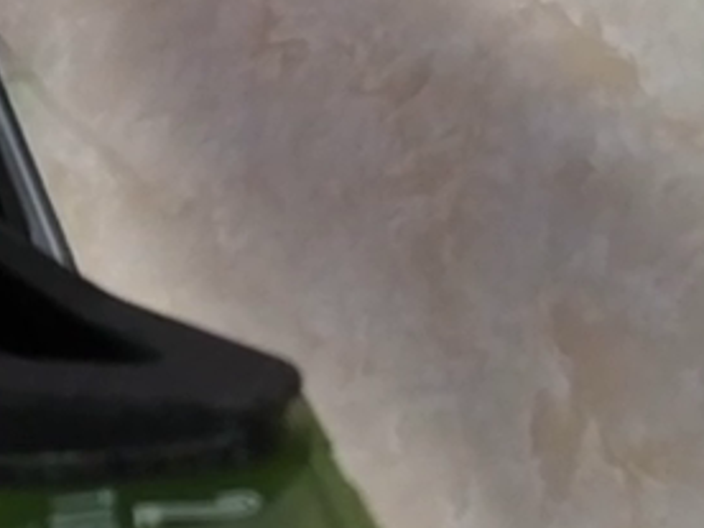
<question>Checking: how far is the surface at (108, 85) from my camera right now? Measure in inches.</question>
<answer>20.7 inches</answer>
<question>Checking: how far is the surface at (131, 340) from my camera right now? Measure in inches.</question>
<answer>5.7 inches</answer>
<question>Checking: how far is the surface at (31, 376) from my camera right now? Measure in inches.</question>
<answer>5.2 inches</answer>
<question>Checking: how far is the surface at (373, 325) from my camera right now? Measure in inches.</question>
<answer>14.7 inches</answer>
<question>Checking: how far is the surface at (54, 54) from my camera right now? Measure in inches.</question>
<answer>22.3 inches</answer>
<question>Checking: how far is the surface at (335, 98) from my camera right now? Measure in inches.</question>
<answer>16.6 inches</answer>
